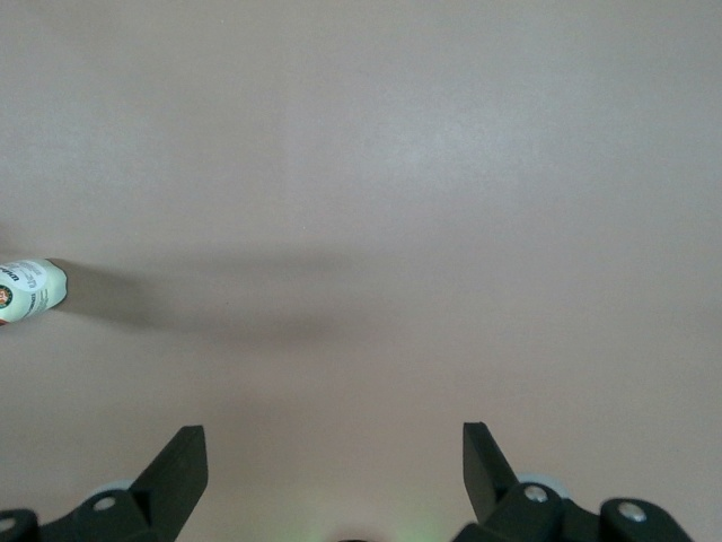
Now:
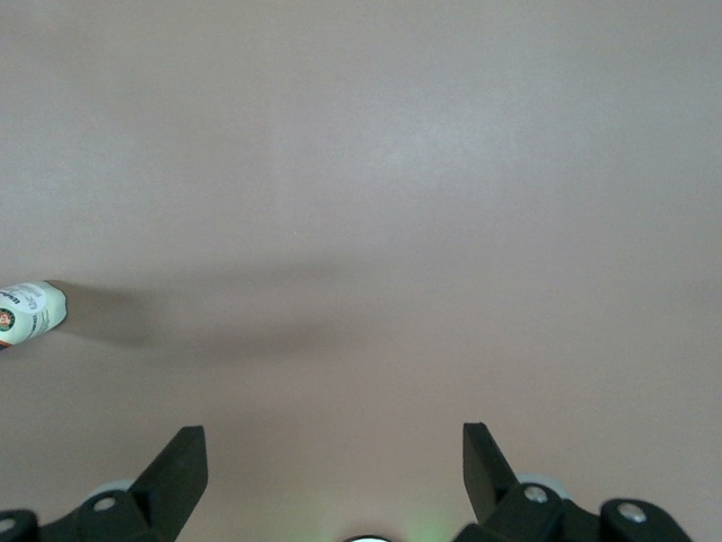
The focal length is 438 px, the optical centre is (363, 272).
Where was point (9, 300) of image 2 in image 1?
[8, 277]
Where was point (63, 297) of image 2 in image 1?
[64, 277]
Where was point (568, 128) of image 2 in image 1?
[593, 138]
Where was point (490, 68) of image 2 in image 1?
[517, 70]
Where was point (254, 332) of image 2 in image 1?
[256, 325]
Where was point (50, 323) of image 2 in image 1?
[48, 302]
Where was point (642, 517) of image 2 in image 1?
on the gripper
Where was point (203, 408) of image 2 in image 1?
[199, 398]
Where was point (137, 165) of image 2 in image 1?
[147, 146]
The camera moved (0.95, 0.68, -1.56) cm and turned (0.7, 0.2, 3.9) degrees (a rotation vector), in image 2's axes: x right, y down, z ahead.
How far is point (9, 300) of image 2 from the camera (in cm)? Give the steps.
In image 1: (8, 277)
Lens distortion: small
Without the rotation = (8, 277) rotated by (-0.7, -0.2, -3.9) degrees = (7, 307)
Disparity in y = 307 − 300 = 7 px, too small to triangulate
Depth by eye ≈ 53.4 cm
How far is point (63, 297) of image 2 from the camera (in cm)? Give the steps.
In image 1: (64, 277)
Lens distortion: small
Without the rotation = (64, 277) rotated by (-0.7, -0.2, -3.9) degrees = (63, 303)
Disparity in y = 303 − 297 = 6 px, too small to triangulate
Depth by eye ≈ 62.3 cm
